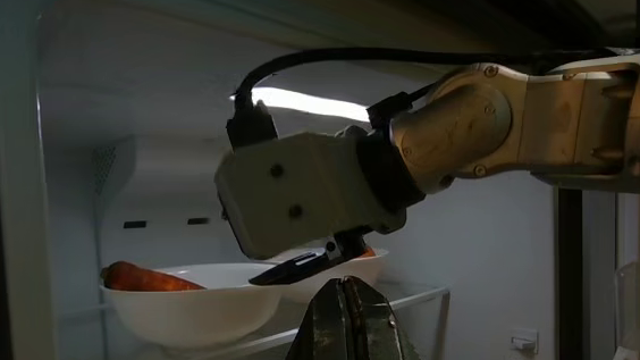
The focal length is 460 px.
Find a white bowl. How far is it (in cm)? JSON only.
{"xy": [180, 319], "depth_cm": 33.3}
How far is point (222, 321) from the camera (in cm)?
34.1
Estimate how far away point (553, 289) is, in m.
0.484
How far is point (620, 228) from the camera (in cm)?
41.4
